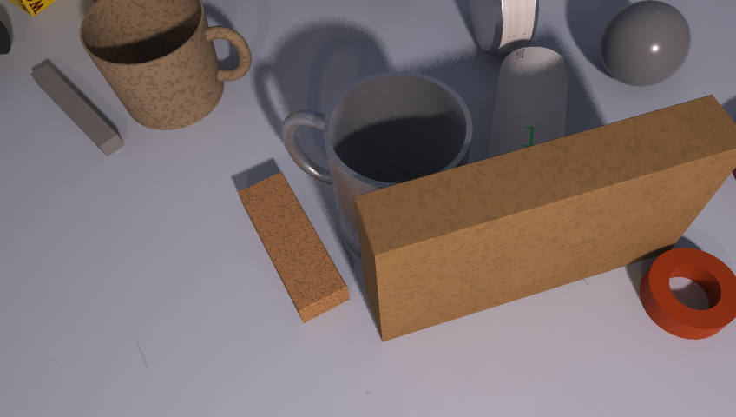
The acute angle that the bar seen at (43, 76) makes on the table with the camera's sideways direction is 45 degrees.
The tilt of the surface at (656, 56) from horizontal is 63 degrees.
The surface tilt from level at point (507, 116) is 41 degrees.
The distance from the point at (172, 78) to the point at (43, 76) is 6 inches.
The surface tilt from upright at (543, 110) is 74 degrees.
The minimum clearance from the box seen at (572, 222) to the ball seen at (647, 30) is 4 inches.
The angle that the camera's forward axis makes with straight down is 32 degrees.
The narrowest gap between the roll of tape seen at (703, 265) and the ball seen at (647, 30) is 6 inches.
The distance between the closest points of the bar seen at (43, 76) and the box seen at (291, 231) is 5 inches.
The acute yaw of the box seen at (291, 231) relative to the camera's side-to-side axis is 62 degrees.
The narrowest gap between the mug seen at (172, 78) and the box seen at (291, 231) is 4 inches.
